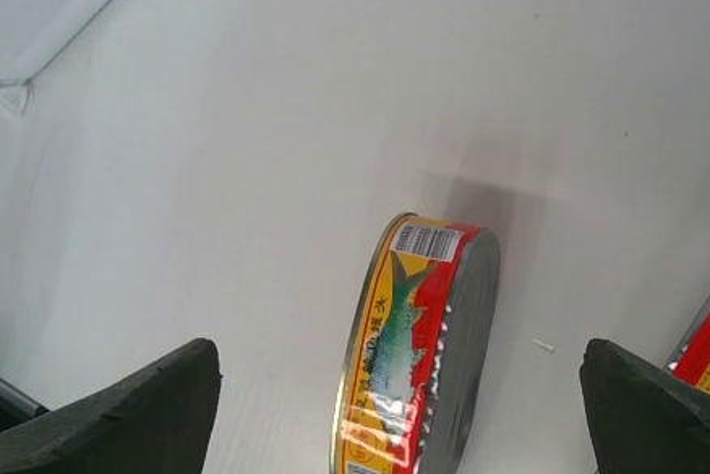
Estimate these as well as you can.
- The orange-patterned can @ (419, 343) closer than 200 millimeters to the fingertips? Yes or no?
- Yes.
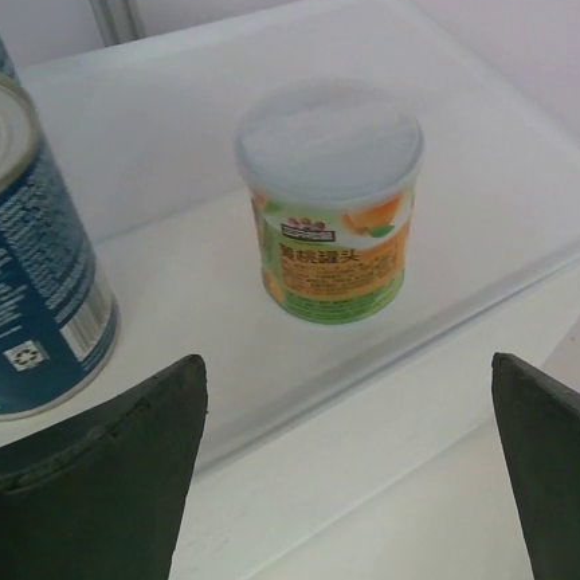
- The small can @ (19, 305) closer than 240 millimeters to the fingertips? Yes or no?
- Yes.
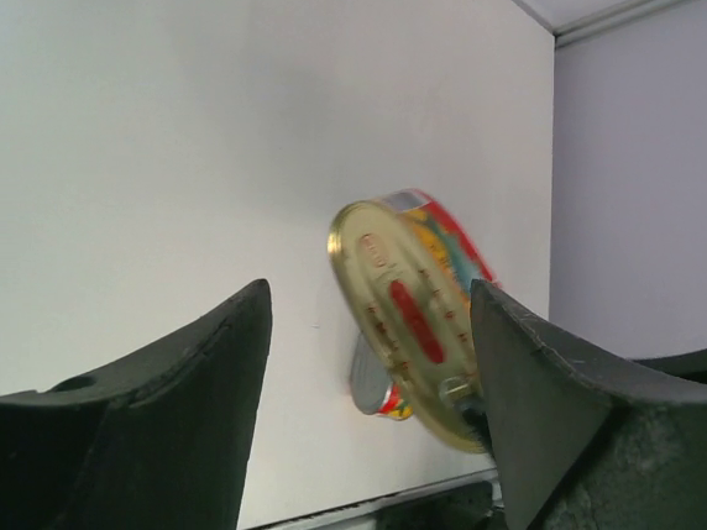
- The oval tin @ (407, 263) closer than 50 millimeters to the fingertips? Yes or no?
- No.
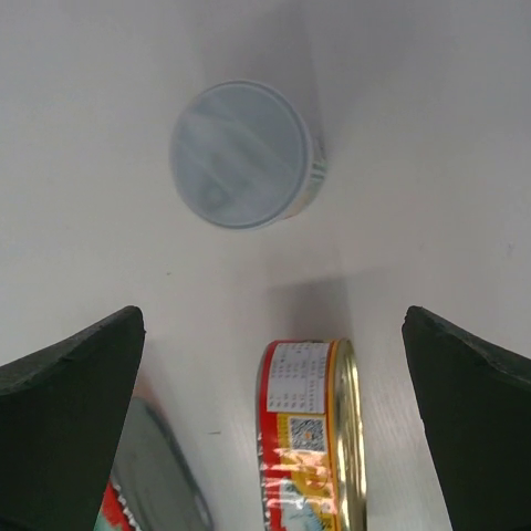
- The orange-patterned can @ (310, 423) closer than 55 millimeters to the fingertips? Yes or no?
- No.
